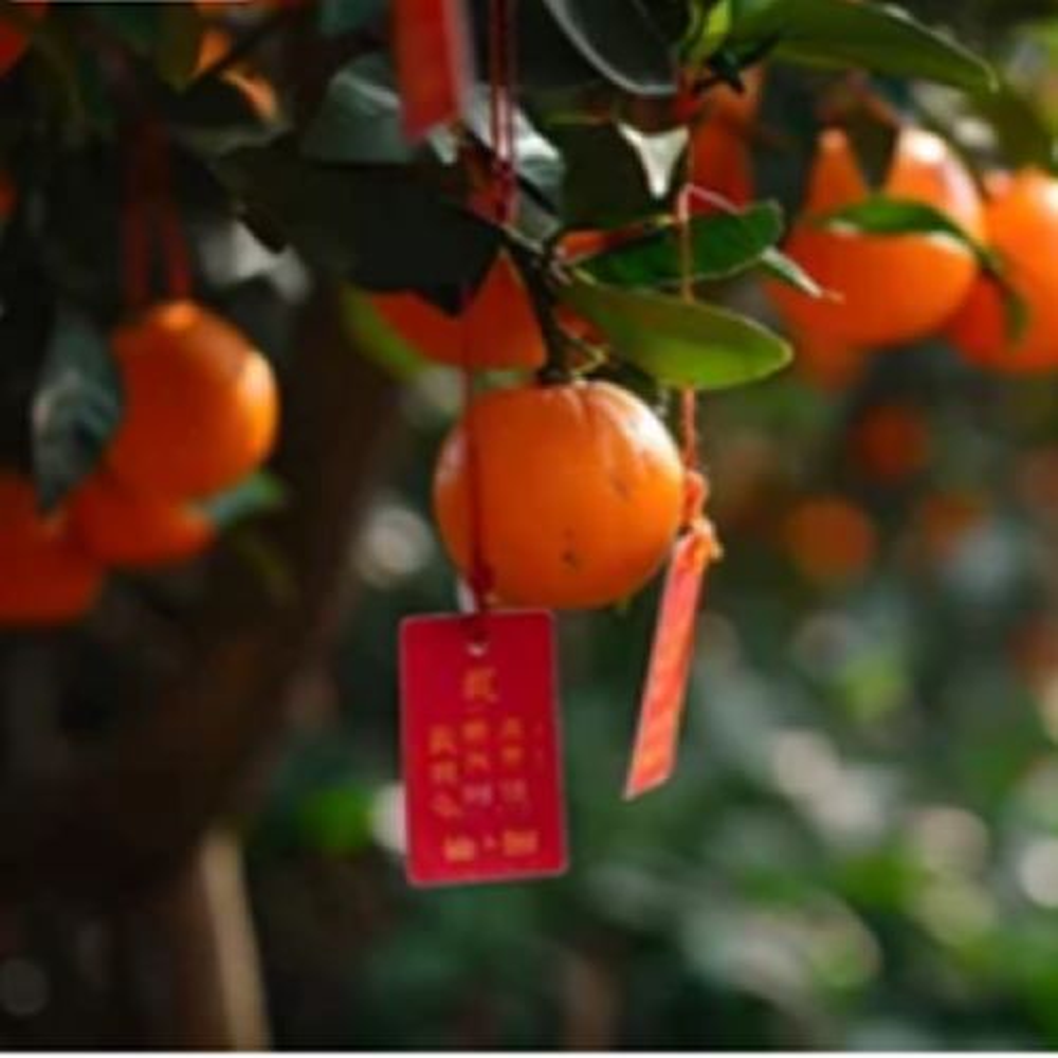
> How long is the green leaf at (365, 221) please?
Approx. 3.0 in.
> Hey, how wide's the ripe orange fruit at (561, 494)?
Approx. 2.5 in.
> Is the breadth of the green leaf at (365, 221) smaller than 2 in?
Yes.
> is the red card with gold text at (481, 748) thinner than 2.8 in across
Yes.
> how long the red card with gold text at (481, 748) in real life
Approx. 2.7 in.
